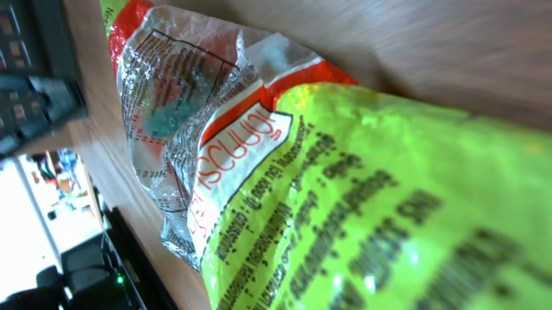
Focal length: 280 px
- please estimate depth for the surface at [33, 231]
Measure in cm. Number only.
= 222.3
- please estimate depth for the surface at [35, 194]
Measure in cm. Number only.
= 207.8
- please estimate depth for the surface at [371, 29]
Measure in cm. Number only.
= 6.5
- please estimate depth for the surface at [300, 27]
Measure in cm. Number only.
= 7.9
- please estimate depth for the surface at [57, 98]
Measure in cm. Number only.
= 13.0
- please estimate depth for the surface at [63, 226]
Measure in cm. Number only.
= 219.2
